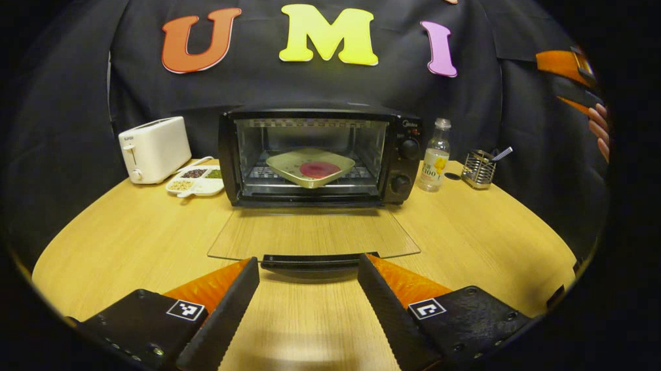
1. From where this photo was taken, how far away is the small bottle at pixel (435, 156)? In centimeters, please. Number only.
41.5
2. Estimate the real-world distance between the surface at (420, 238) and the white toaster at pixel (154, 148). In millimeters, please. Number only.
586
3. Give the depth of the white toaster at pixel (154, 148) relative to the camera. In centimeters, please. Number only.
35.1
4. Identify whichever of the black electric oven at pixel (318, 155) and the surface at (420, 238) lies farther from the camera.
black electric oven at pixel (318, 155)
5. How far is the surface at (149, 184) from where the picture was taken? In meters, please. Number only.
0.385
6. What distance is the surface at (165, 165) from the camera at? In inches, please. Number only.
15.8
